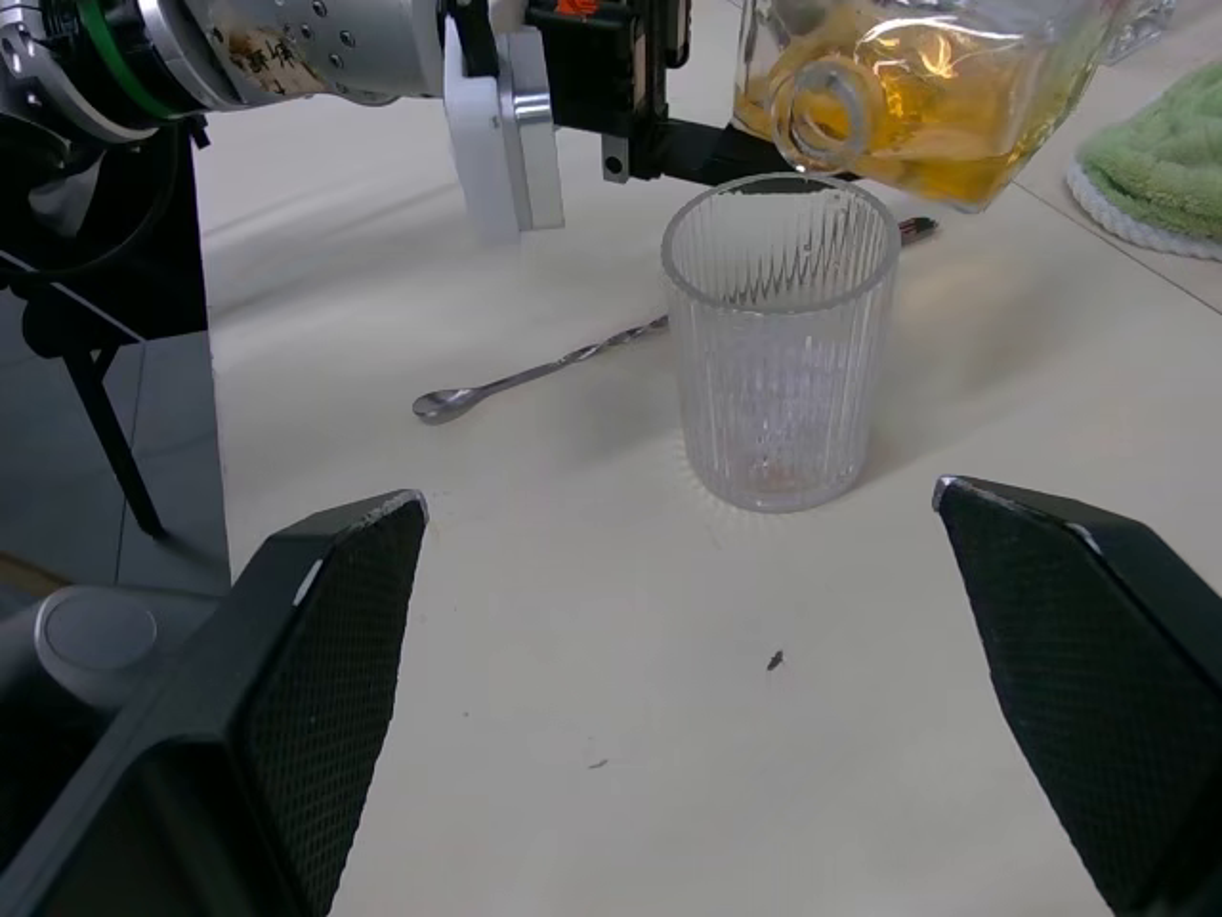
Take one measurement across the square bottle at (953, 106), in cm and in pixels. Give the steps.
Real size: about 10.3 cm
Edge pixels: (734, 106), (1075, 106)
Size in the image = 1075 - 734 = 341 px
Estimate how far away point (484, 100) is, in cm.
19.7
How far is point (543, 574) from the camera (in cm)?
26.3
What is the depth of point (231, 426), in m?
0.329
